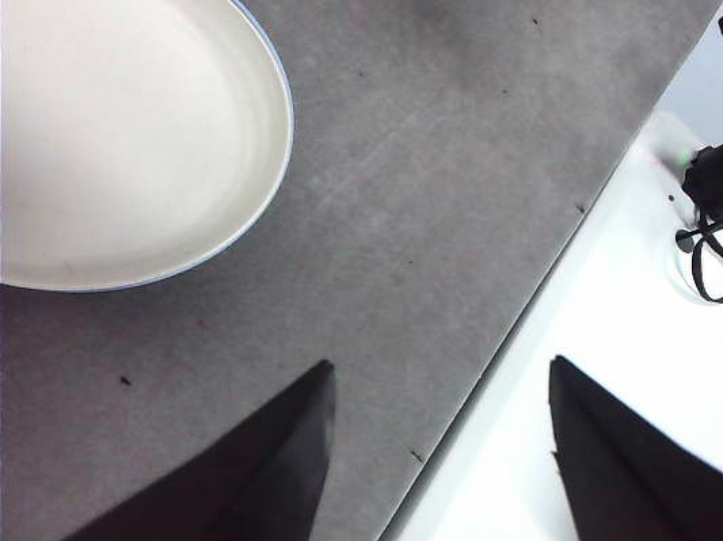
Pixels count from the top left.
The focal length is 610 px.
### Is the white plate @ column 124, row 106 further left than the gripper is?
Yes

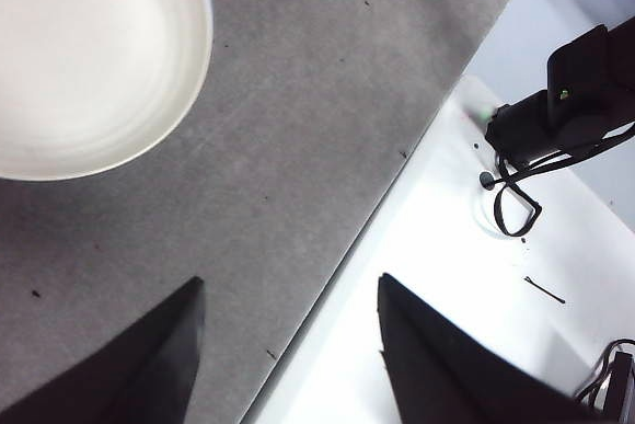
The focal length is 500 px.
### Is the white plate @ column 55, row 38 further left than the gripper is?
Yes

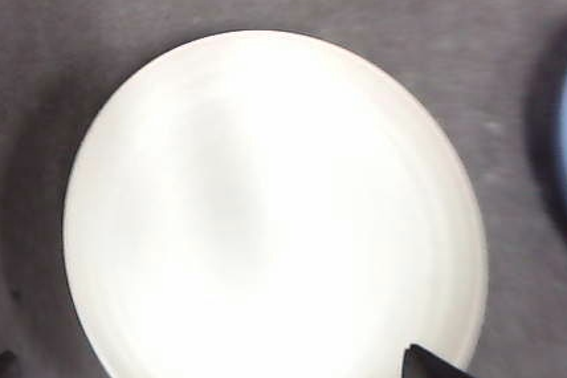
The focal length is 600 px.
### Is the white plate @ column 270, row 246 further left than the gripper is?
No

